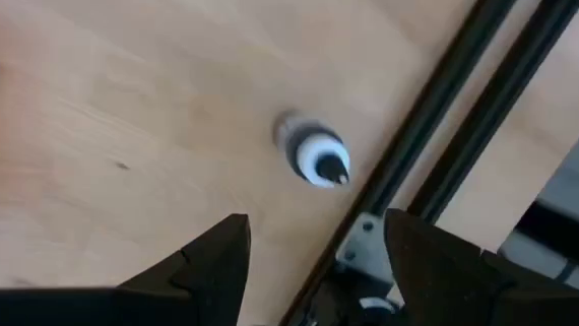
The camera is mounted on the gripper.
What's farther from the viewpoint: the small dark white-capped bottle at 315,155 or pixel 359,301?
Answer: Pixel 359,301
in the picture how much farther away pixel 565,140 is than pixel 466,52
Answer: 2.4 inches
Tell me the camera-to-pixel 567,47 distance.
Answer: 11.9 inches
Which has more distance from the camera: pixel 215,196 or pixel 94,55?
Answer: Pixel 215,196
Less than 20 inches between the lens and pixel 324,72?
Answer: Yes
